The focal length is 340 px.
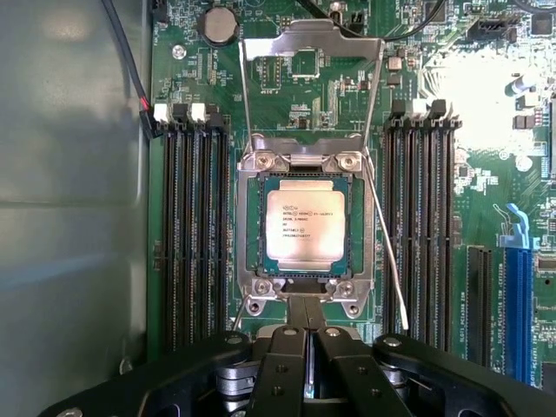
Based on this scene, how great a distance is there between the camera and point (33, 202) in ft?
0.378

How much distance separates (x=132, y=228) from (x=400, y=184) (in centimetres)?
14.9

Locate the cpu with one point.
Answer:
(304,228)

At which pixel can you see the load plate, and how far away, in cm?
(311, 40), 14.6 cm

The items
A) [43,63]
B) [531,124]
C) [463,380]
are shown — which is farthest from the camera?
[531,124]

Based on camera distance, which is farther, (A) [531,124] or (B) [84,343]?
(A) [531,124]

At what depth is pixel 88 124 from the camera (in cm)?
14.5

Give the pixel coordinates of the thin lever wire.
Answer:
[390, 253]

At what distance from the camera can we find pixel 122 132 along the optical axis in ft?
0.572

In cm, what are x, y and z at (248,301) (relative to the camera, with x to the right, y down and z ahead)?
(-1.6, 5.1, 19.4)

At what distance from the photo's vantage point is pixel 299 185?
18.8cm

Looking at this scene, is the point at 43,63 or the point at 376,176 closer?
the point at 43,63

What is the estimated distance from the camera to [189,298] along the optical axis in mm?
196

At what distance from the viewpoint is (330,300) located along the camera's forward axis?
188 millimetres

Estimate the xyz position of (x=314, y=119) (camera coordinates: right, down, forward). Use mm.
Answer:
(21, -53, 194)

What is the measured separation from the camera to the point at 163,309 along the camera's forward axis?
197 mm

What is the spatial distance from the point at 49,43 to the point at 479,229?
21.7 centimetres

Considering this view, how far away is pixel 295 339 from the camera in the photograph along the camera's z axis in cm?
10.4

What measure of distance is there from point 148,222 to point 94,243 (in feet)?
0.153
